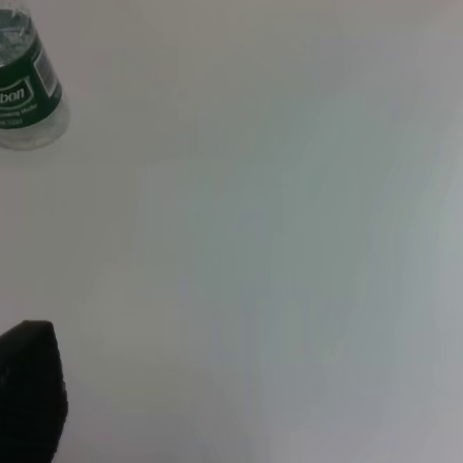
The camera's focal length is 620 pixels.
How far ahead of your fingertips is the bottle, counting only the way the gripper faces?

Approx. 26.0 cm

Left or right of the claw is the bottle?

Left

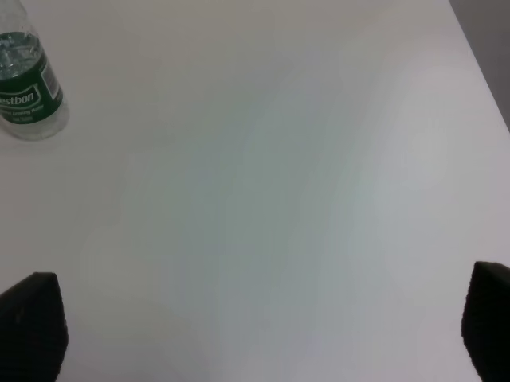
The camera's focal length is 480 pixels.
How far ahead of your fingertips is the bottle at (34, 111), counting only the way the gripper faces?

Approx. 26.1 cm

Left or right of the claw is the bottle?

Left

